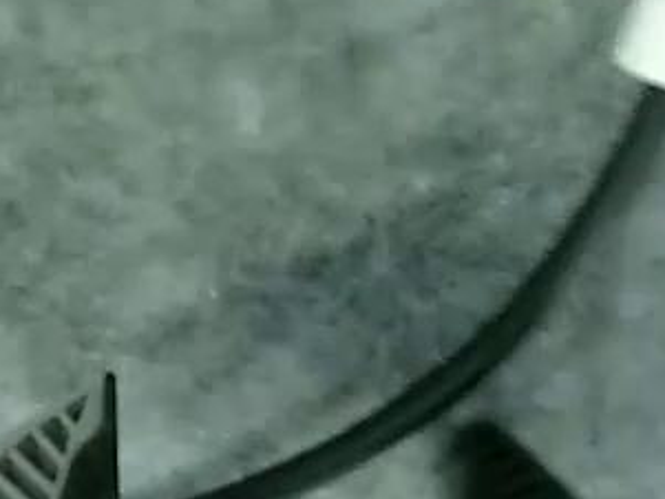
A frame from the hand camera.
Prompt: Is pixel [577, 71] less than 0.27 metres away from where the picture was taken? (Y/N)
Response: Y

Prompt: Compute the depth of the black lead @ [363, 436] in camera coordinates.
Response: 12.3 centimetres

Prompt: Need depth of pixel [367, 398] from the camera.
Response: 12.3 centimetres

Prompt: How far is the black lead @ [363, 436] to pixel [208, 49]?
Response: 5.0 centimetres

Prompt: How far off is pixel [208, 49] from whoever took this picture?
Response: 10.8 centimetres

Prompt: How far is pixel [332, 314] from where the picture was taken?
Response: 11.9 centimetres

